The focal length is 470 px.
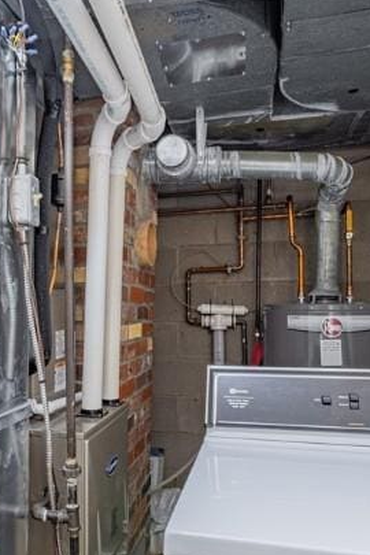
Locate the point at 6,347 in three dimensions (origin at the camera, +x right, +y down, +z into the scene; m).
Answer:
(-0.46, 0.18, 1.15)

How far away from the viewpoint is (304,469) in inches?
42.4

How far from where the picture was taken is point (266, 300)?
8.91ft

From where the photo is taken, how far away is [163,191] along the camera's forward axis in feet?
9.22

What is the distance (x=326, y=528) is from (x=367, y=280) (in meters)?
2.11

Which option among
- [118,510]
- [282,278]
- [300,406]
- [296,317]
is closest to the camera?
[300,406]

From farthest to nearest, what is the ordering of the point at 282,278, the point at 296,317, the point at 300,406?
the point at 282,278
the point at 296,317
the point at 300,406

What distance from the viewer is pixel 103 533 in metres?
1.42

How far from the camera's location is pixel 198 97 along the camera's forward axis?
6.67 ft

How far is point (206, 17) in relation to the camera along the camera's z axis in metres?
1.52

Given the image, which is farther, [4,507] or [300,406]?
[300,406]

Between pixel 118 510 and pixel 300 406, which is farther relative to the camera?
pixel 118 510

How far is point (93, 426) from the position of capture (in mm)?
1382

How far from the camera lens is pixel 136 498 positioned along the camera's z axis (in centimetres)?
202

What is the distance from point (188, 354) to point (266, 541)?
6.64 feet

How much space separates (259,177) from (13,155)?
4.63ft

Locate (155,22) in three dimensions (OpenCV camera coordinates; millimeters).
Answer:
(-102, -790, 1547)

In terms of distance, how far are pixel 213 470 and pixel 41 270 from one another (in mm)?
716

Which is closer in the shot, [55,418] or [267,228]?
[55,418]

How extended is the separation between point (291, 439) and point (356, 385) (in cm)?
24

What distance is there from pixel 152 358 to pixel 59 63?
1.68 metres

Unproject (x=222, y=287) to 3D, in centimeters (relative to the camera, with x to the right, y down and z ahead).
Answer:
(21, 7, 277)

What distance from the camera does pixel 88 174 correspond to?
5.88 feet
